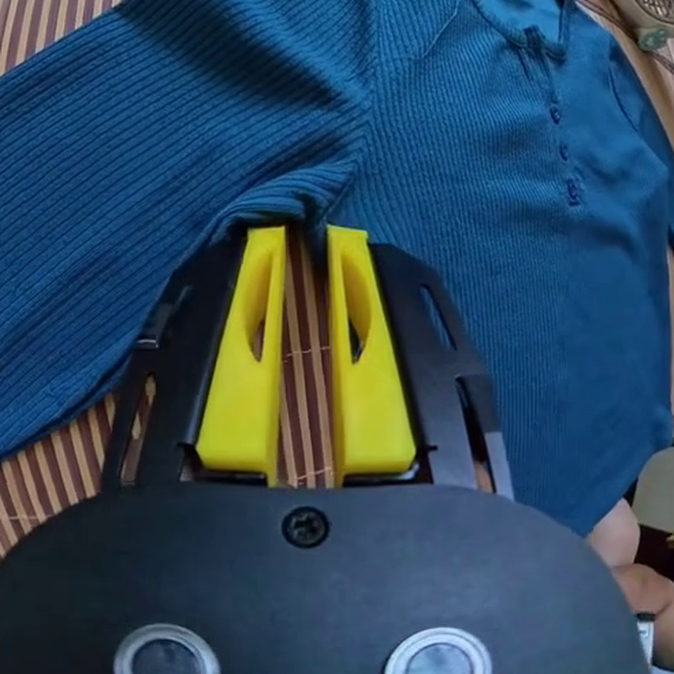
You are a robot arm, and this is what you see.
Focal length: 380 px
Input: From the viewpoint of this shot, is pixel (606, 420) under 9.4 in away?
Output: nope
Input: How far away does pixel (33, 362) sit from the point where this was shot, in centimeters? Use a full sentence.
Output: Measured from the camera, pixel (33, 362) is 14.4 cm away.
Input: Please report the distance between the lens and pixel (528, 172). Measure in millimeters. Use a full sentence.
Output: Seen from the camera, pixel (528, 172) lies at a depth of 266 mm.
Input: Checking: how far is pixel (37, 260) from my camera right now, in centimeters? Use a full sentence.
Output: Pixel (37, 260) is at a depth of 13.7 cm.
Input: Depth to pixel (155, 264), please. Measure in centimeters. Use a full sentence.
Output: Seen from the camera, pixel (155, 264) lies at a depth of 15.9 cm.
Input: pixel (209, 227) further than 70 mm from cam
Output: yep
